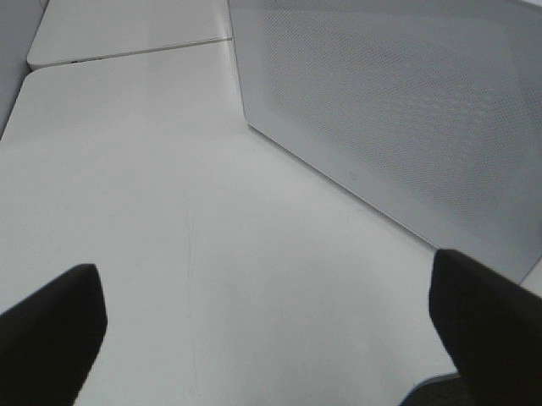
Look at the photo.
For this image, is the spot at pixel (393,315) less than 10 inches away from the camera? no
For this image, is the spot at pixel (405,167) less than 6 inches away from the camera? no
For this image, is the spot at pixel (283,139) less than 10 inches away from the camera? no
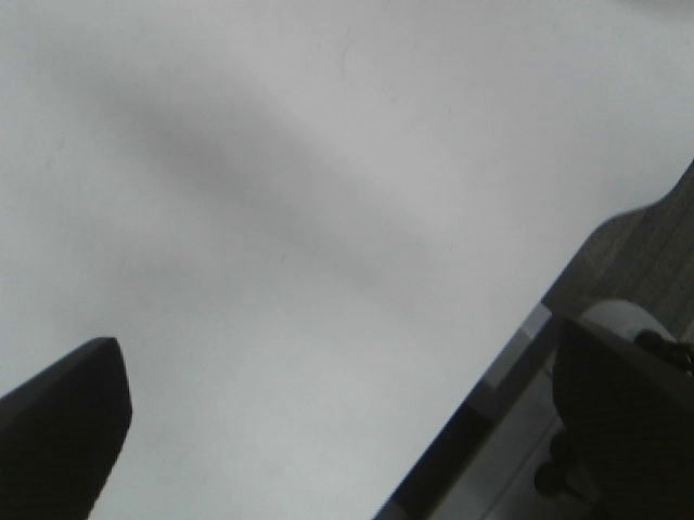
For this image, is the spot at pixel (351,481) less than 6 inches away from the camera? no
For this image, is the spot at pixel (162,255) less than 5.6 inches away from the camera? no
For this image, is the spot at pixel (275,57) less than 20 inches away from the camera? yes
